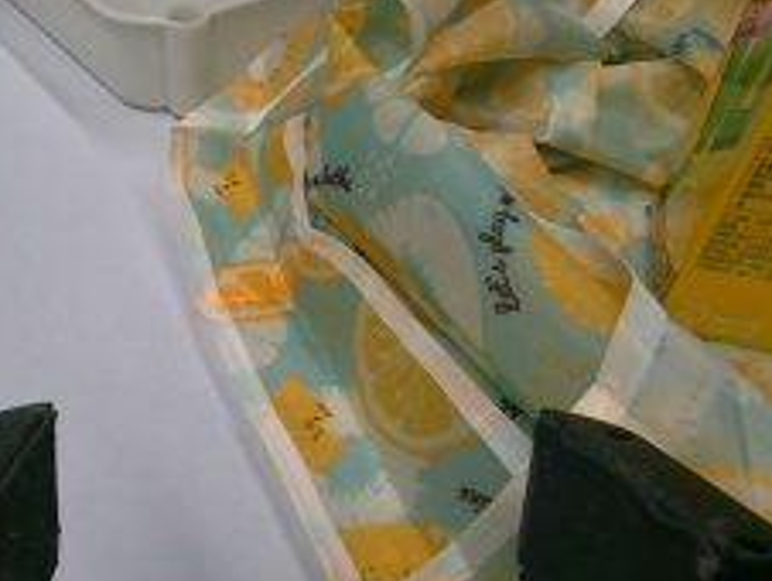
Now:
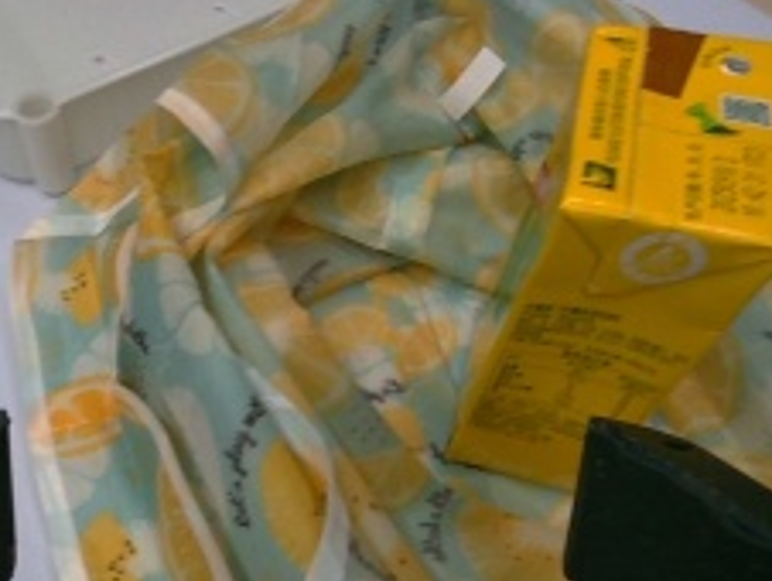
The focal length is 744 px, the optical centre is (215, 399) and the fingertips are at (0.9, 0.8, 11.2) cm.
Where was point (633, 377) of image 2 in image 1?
out of view
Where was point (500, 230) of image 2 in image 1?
[665, 126]
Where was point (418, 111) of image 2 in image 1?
[570, 17]
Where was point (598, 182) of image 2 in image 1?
out of view
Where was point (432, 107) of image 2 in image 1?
[579, 21]
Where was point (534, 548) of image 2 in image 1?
out of view
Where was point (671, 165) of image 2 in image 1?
out of view
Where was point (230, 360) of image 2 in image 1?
[470, 154]
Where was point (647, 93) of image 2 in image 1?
out of view
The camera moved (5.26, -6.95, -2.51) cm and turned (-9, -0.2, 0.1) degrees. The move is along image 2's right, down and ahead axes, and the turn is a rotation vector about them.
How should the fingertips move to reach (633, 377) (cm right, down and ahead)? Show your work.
Same point in image 1: out of view, so can't triangulate
Estimated depth: about 16.9 cm
Right of the camera = (x - centre x) * depth / focal length = (633 - 215) * 16.9 / 744 = 9.5 cm
Down from the camera = (y - centre y) * depth / focal length = (377 - 399) * 16.9 / 744 = -0.5 cm
From the fingertips = (right, down, depth) - fingertips = (9.5, -0.5, 16.9) - (0.9, 0.8, 11.2) = (8.6, -1.3, 5.7) cm
Between the fingers? no
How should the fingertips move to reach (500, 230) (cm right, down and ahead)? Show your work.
Same point in image 1: (665, 126)
Lens distortion: small
With the camera's turn undone = (665, 126) rotated by (9, 0.2, -0.1) degrees = (702, -18)
Shift in y = -18 - 230 = -248 px
Pixels from centre = -18 - 399 = -417 px
Depth = (focal length * move down - pixels from centre * move ahead) / shift = (744 * (-6.95) - (-417) * (-2.51)) / (-248) = (-5170.8 - 1046.67) / (-248) = -6217.47 / (-248) = 25.1 cm
Right of the camera = (x - centre x) * depth / focal length = (500 - 215) * 25.1 / 744 = 9.6 cm
Down from the camera = (y - centre y) * depth / focal length = (230 - 399) * 25.1 / 744 = -5.7 cm
From the fingertips = (right, down, depth) - fingertips = (9.6, -5.7, 25.1) - (0.9, 0.8, 11.2) = (8.7, -6.5, 13.9) cm
Between the fingers? no
